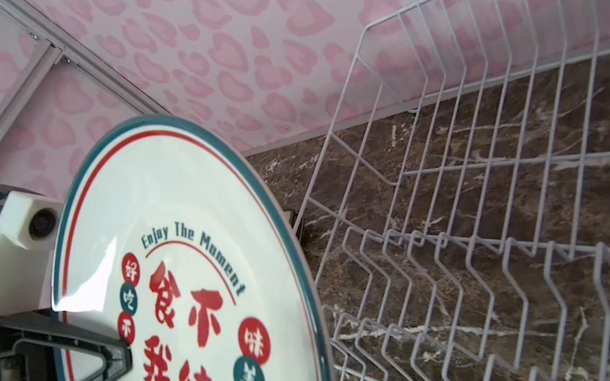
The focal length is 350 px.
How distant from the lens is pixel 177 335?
16.9 cm

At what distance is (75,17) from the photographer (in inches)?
25.40

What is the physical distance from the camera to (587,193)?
0.33m

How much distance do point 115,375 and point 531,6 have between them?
496 millimetres

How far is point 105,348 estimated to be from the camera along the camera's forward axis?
0.635 ft

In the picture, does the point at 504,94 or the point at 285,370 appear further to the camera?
the point at 504,94

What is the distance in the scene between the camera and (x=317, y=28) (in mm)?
513

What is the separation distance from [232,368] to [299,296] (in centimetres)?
5.8

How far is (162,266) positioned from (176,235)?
20 mm

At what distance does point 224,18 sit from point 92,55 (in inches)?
13.57

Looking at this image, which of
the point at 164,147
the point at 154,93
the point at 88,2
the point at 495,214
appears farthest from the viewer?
the point at 154,93

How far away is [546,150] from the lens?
369 millimetres

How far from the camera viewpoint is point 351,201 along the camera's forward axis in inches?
20.23

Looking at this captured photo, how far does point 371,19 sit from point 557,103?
0.23 m

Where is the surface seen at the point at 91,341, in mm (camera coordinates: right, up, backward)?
(-122, -81, -193)

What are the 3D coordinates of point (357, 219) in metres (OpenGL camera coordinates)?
(0.071, -0.039, -0.489)

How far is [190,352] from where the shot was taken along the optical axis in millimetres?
164

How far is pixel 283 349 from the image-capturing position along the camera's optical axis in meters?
0.13

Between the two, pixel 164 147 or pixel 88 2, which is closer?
pixel 164 147

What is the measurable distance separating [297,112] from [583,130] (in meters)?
0.44

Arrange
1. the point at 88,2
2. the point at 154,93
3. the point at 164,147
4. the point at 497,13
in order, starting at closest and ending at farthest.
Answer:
the point at 164,147
the point at 497,13
the point at 88,2
the point at 154,93

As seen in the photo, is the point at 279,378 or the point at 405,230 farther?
the point at 405,230

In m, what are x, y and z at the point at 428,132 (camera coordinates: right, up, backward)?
(0.161, 0.070, -0.474)
